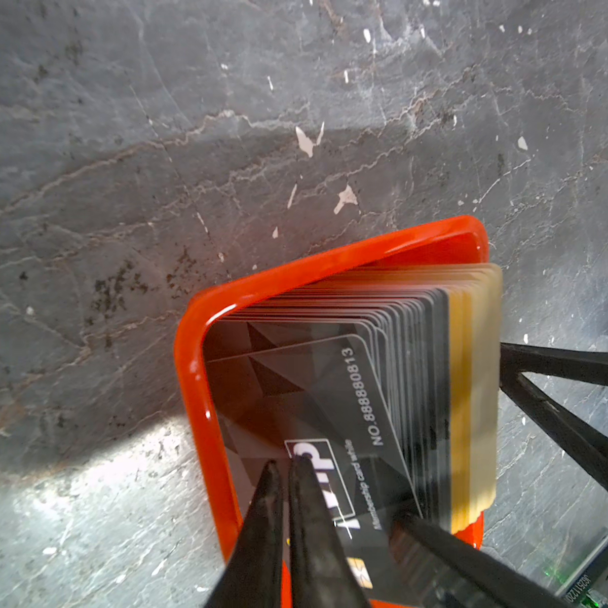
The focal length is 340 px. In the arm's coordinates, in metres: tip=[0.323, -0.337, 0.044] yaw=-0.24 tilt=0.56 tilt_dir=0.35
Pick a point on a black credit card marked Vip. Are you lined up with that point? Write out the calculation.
Black credit card marked Vip: pixel (316, 448)
Going straight down, the gripper lands at: (275, 471)
Offset right in the image ≈ 0.009 m
Offset up in the image ≈ 0.007 m
Image right, in the arm's axes = (cos(yaw), sin(yaw)) = (cos(-0.24), sin(-0.24)) = (0.971, -0.238)
Image up, in the arm's axes = (-sin(yaw), cos(yaw)) = (0.238, 0.971)
Move = offset right × image right + offset up × image up = 0.009 × (0.971, -0.238) + 0.007 × (0.238, 0.971) = (0.010, 0.005) m
Target = tip + move = (0.323, -0.337) + (0.010, 0.005) = (0.333, -0.332) m
Distance to move = √(0.010² + 0.005²) = 0.011 m
Lined up (within 0.02 m)? 0.011 < 0.02, so yes
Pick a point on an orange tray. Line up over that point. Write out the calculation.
Orange tray: pixel (448, 241)
Going straight down, the gripper lands at: (275, 471)
Offset right in the image ≈ 0.054 m
Offset up in the image ≈ 0.062 m
Image right, in the arm's axes = (cos(yaw), sin(yaw)) = (cos(-0.24), sin(-0.24)) = (0.971, -0.238)
Image up, in the arm's axes = (-sin(yaw), cos(yaw)) = (0.238, 0.971)
Move = offset right × image right + offset up × image up = 0.054 × (0.971, -0.238) + 0.062 × (0.238, 0.971) = (0.067, 0.047) m
Target = tip + move = (0.323, -0.337) + (0.067, 0.047) = (0.390, -0.290) m
Distance to move = √(0.067² + 0.047²) = 0.082 m
Lined up to begin with (within 0.02 m)? 0.082 ≥ 0.02, so no
